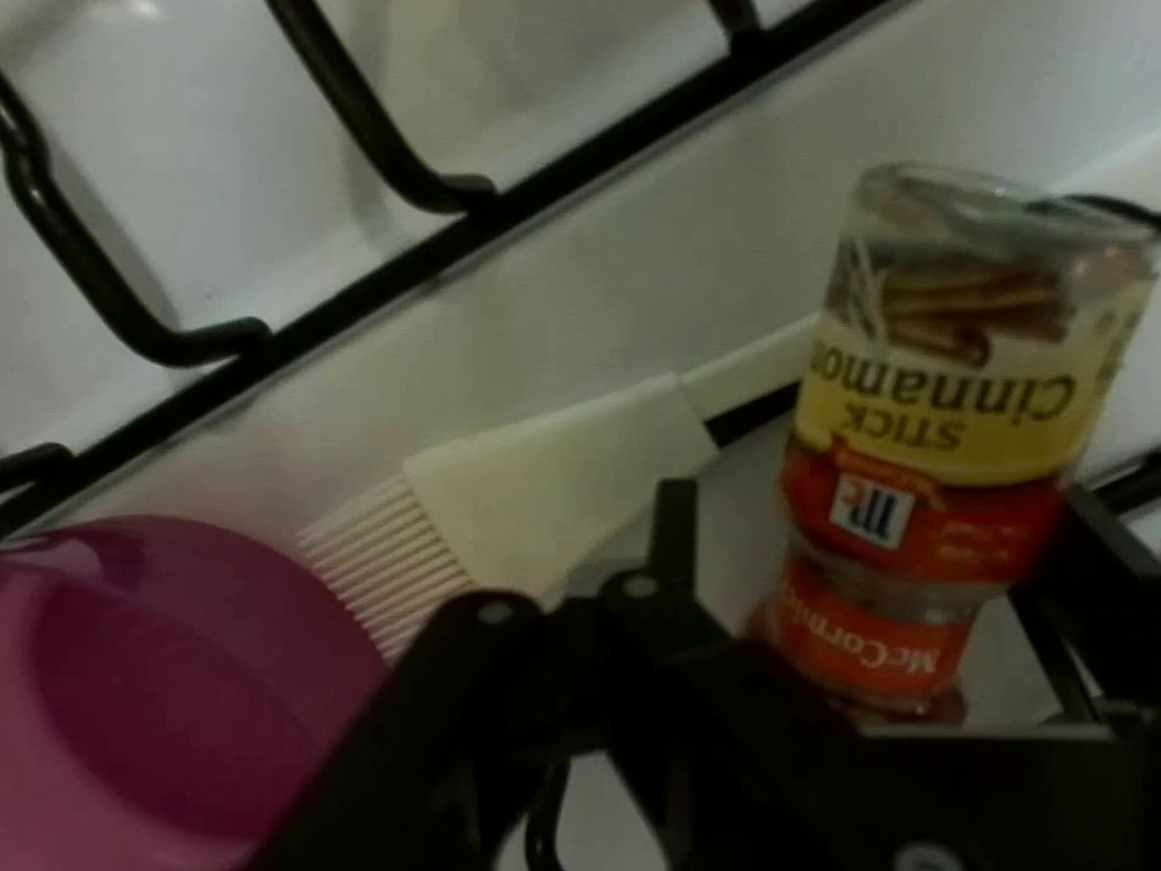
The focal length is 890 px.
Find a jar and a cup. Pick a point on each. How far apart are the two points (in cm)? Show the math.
Jar: at (948, 432), depth ≈ 13.9 cm
Cup: at (157, 688), depth ≈ 22.0 cm
Offset across the image ≈ 18.3 cm
Depth offset = 22.0 − 13.9 = 8.1 cm
Distance = √(offset across the image² + depth offset²) = √(18.3² + 8.1²) = 20.0 cm
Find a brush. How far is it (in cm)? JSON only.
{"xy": [560, 470], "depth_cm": 19.5}
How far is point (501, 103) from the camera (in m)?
0.187
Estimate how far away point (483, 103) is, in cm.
18.7
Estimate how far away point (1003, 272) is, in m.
0.127
